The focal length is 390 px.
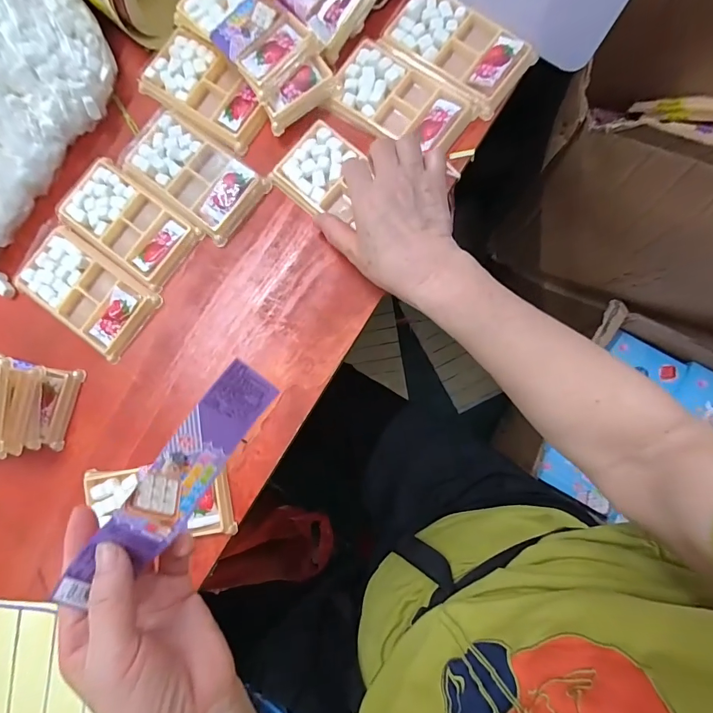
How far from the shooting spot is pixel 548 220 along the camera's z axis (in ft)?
1.987

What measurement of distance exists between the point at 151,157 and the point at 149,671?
428 millimetres

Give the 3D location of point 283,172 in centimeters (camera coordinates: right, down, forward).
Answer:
(-7.3, -17.6, 39.4)

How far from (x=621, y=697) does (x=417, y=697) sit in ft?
0.451

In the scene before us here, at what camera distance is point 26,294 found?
0.382m

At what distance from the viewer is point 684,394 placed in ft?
2.400

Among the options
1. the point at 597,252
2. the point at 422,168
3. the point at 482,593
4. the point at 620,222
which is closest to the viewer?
the point at 482,593

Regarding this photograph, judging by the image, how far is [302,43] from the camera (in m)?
0.384

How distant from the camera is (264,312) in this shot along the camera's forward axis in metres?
0.379

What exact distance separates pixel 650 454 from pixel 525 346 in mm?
107

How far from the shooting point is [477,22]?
1.346 ft

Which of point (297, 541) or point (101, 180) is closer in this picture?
point (101, 180)

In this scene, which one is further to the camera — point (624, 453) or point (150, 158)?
point (150, 158)

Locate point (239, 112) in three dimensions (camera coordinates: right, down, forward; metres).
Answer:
(-0.118, -0.239, 0.404)

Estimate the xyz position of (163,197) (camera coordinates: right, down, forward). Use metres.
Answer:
(-0.191, -0.154, 0.392)

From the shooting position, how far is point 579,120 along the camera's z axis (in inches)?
17.96

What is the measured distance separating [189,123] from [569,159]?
42.8 centimetres

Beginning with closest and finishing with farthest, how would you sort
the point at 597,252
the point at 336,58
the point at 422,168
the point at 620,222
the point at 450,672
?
1. the point at 450,672
2. the point at 422,168
3. the point at 336,58
4. the point at 620,222
5. the point at 597,252

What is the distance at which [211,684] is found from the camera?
0.207 metres

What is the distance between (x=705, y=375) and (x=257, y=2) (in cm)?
87.6

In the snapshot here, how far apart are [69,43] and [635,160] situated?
22.88 inches

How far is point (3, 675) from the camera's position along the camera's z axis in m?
0.329

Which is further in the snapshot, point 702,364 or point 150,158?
point 702,364
